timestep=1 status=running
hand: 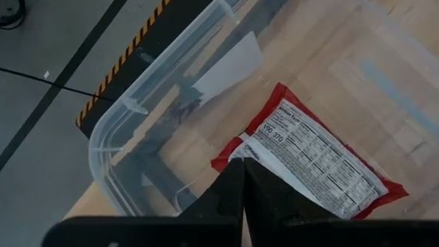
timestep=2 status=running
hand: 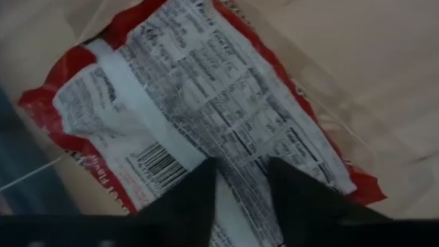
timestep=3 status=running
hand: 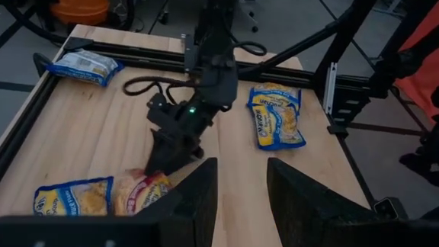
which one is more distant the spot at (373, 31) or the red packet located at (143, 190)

the spot at (373, 31)

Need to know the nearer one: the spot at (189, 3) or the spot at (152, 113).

the spot at (152, 113)

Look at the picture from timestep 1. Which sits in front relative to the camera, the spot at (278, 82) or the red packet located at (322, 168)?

the red packet located at (322, 168)

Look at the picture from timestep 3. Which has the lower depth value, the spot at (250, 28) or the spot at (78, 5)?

the spot at (78, 5)

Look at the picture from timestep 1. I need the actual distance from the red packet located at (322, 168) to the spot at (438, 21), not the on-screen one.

0.186 meters

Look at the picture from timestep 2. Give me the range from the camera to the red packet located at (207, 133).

0.107 meters

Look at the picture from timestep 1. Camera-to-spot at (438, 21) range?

0.240 meters

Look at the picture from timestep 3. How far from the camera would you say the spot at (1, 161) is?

0.428 meters

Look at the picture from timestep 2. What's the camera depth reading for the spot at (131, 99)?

0.109 meters

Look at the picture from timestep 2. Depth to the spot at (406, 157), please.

0.135 meters

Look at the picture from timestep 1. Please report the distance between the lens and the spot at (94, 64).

1.350 meters

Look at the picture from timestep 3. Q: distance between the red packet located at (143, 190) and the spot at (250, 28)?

2.921 meters

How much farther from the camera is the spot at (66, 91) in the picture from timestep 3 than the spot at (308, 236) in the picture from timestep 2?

0.518 meters

